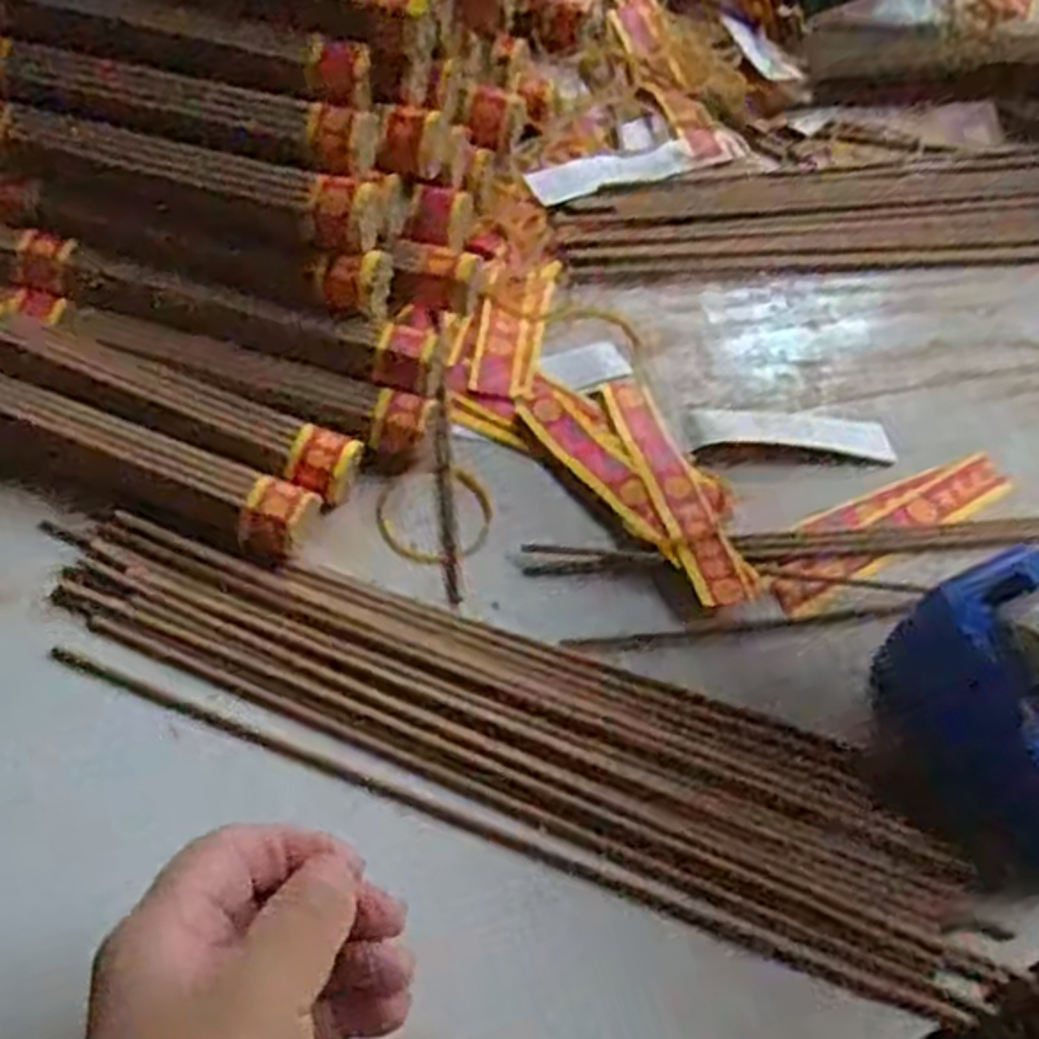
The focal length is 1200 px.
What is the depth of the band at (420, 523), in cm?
46.0
